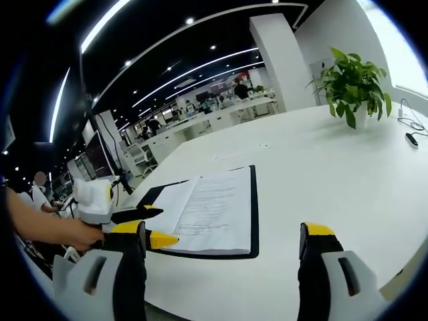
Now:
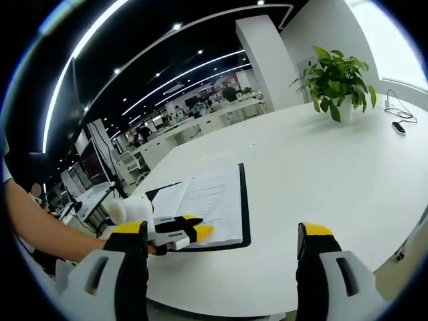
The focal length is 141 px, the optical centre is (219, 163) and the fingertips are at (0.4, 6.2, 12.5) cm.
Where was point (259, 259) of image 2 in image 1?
[266, 271]
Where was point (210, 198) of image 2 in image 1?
[218, 201]
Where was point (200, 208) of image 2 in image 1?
[206, 211]
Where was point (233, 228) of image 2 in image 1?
[241, 236]
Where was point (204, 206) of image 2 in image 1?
[211, 210]
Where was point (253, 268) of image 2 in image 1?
[260, 281]
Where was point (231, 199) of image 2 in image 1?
[240, 204]
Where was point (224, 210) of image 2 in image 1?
[232, 215]
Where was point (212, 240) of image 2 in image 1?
[217, 247]
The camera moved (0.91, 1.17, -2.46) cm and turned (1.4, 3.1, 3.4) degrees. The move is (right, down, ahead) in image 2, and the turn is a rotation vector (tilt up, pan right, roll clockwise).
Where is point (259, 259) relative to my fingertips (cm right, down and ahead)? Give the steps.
Match in image 1: (266, 271)
Lens distortion: too large to triangulate
Depth ≈ 19.1 cm
Right of the camera ≈ 6.6 cm
Down from the camera ≈ 16.1 cm
Offset = (right, down, depth) − fingertips = (6.6, 16.1, 19.1) − (0.4, 6.2, 12.5) = (6.2, 9.9, 6.6) cm
Would closing now pinch that exact spot? no
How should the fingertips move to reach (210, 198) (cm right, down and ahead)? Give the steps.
Match in image 1: (218, 201)
Lens distortion: small
Corrected for the turn = (218, 201) rotated by (-1.4, -3.1, -3.4) degrees = (213, 205)
Disparity in y = 205 − 198 = 7 px, too small to triangulate
Depth ≈ 37.9 cm
Right of the camera ≈ -2.6 cm
Down from the camera ≈ 9.7 cm
Offset = (right, down, depth) − fingertips = (-2.6, 9.7, 37.9) − (0.4, 6.2, 12.5) = (-3.0, 3.5, 25.4) cm
Would closing now pinch that exact spot? no
